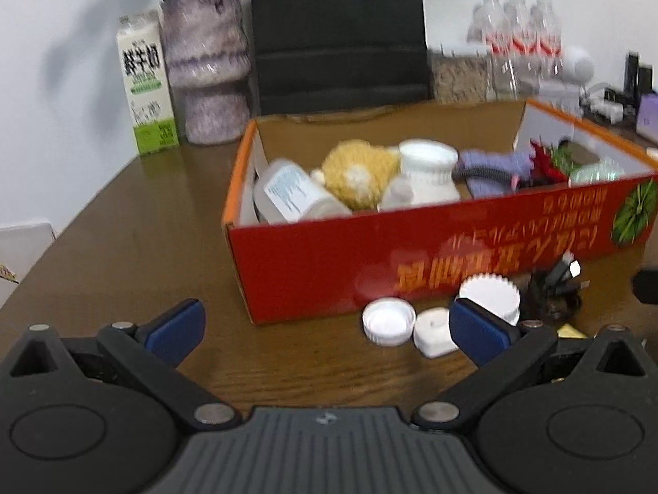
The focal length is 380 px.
With y pointing up, when moving the mouse from the white ribbed bottle cap at pixel (x=389, y=318) to the yellow plush, is the vertical offset negative or positive?
[A] negative
[B] positive
B
If the photo were rotated 90 degrees clockwise, which would be further right: the yellow plush or the white ribbed bottle cap at pixel (x=389, y=318)?
[A] the yellow plush
[B] the white ribbed bottle cap
A
